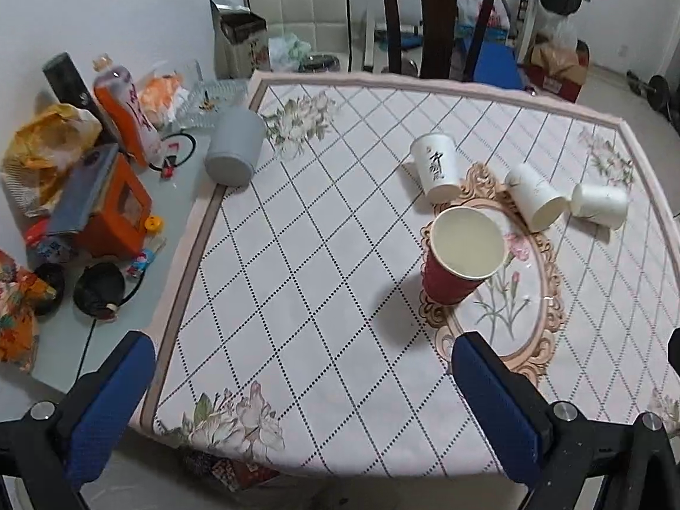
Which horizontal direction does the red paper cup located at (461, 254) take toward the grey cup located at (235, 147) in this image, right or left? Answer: left
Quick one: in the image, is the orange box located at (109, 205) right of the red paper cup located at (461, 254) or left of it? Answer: left
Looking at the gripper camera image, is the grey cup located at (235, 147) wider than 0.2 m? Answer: no
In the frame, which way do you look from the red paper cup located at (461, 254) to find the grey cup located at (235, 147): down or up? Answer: up
